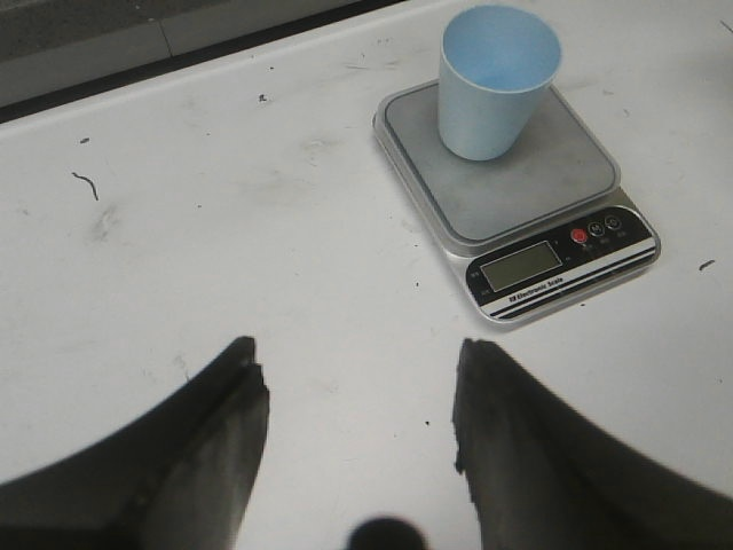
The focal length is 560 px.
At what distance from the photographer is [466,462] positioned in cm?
11.4

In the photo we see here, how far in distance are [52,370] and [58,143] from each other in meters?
0.191

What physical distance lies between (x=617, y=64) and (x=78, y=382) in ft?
1.656

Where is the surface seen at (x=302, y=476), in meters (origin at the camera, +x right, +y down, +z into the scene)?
(-0.039, 0.136, 0.340)

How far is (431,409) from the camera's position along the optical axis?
0.360 metres

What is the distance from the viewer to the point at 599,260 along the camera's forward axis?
391mm

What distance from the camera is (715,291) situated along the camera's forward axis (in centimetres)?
40.4

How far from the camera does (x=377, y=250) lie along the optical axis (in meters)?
0.416

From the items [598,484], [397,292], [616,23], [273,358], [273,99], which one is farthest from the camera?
[616,23]

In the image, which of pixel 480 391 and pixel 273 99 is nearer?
pixel 480 391

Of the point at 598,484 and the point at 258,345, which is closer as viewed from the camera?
the point at 598,484

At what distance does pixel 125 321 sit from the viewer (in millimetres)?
385

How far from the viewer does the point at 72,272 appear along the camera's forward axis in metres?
0.402

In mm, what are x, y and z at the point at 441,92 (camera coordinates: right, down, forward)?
(50, -105, 377)

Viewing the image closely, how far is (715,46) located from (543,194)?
279 millimetres

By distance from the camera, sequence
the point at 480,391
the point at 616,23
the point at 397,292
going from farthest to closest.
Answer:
the point at 616,23, the point at 397,292, the point at 480,391

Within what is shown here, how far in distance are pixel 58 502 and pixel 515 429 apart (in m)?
0.065

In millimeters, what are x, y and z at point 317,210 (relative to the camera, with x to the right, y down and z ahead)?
(-38, -30, 432)

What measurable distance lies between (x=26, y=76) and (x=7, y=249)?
0.143 meters

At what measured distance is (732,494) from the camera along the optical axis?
33.8 centimetres

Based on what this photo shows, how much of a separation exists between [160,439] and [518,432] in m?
0.054

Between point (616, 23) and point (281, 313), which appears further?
point (616, 23)

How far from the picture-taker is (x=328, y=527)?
0.327 metres
